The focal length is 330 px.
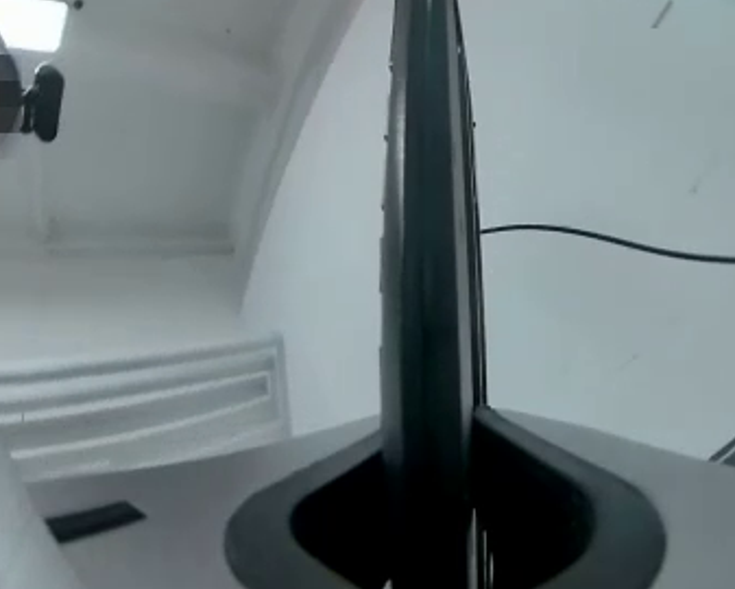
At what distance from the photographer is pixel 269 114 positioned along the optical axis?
1.98 meters

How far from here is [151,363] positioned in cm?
141.7

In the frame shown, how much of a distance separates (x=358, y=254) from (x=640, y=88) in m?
0.99

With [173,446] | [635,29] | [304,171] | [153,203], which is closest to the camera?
[635,29]

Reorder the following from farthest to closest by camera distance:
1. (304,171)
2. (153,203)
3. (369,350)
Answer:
(153,203) → (304,171) → (369,350)

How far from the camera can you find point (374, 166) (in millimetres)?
1085

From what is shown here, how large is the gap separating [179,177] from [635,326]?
102.18 inches

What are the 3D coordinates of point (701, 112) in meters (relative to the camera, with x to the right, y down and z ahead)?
(0.631, -0.346, 0.365)

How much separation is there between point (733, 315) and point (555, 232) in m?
0.42

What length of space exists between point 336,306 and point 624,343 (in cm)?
101.2

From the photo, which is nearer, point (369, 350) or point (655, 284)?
point (655, 284)

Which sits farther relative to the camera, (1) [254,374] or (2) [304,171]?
(1) [254,374]

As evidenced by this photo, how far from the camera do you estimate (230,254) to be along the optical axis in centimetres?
256.4

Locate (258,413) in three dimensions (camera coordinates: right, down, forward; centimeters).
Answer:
(-64.9, 69.4, 193.3)

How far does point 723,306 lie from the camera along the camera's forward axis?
40.0 centimetres

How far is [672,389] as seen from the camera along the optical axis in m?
0.49

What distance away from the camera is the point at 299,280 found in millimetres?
1543

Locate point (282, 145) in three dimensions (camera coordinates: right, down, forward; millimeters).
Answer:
(-528, -857, 1839)

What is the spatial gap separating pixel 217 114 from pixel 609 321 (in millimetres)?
2378

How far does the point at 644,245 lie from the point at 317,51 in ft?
6.08

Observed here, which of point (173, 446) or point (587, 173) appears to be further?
point (173, 446)

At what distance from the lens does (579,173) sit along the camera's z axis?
589mm

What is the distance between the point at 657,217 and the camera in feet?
1.57
